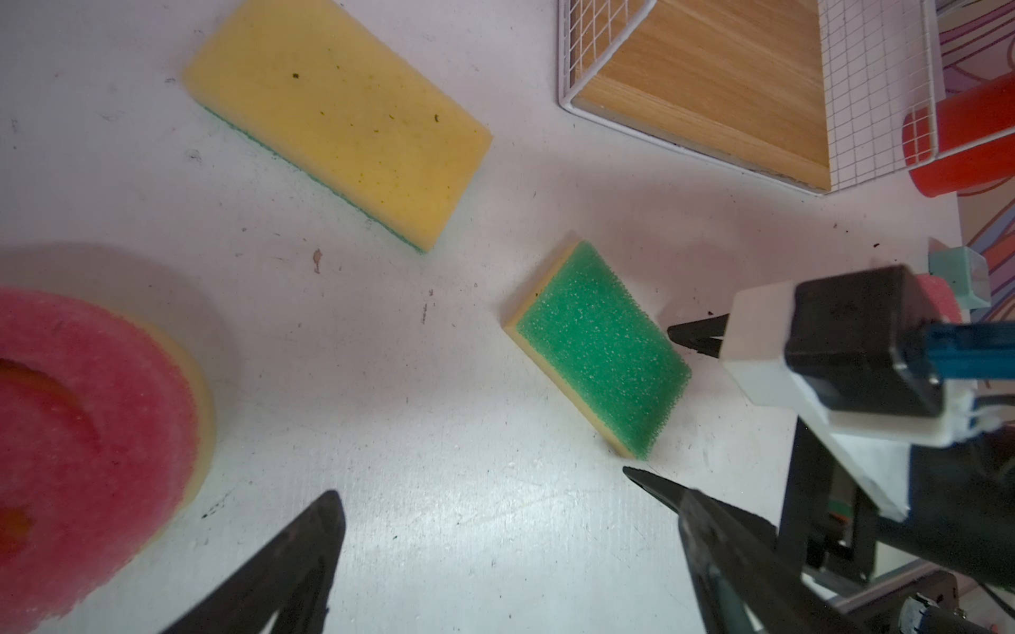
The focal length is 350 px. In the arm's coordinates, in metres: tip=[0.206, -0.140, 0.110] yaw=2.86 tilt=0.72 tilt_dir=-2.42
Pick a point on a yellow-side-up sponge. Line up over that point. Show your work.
Yellow-side-up sponge: pixel (340, 120)
Spot straight below the gripper: (430, 439)
Error right in the picture ~ -0.048 m
Error up in the picture ~ 0.138 m
Picture right, in the arm's axes = (cos(yaw), sin(yaw)) = (cos(2.86), sin(2.86)) = (-0.961, 0.278)
Picture up, in the arm's axes = (-sin(yaw), cos(yaw)) = (-0.278, -0.961)
Move = error right * picture right + error up * picture up = -0.048 * (-0.961, 0.278) + 0.138 * (-0.278, -0.961) = (0.008, -0.146) m
New position = tip + move = (0.206, -0.140) + (0.008, -0.146) = (0.214, -0.286) m
Length of the move = sqrt(0.008**2 + (-0.146)**2) = 0.146 m
Already lined up (within 0.02 m)? 0.146 >= 0.02, so no
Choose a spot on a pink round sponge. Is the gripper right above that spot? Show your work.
Pink round sponge: pixel (93, 439)
Spot straight below the gripper: (430, 439)
Error right in the picture ~ -0.112 m
Error up in the picture ~ 0.016 m
Picture right, in the arm's axes = (cos(yaw), sin(yaw)) = (cos(2.86), sin(2.86)) = (-0.961, 0.278)
Picture up, in the arm's axes = (-sin(yaw), cos(yaw)) = (-0.278, -0.961)
Move = error right * picture right + error up * picture up = -0.112 * (-0.961, 0.278) + 0.016 * (-0.278, -0.961) = (0.103, -0.047) m
New position = tip + move = (0.206, -0.140) + (0.103, -0.047) = (0.309, -0.187) m
Length of the move = sqrt(0.103**2 + (-0.047)**2) = 0.113 m
Lined up (within 0.02 m)? 0.113 >= 0.02, so no
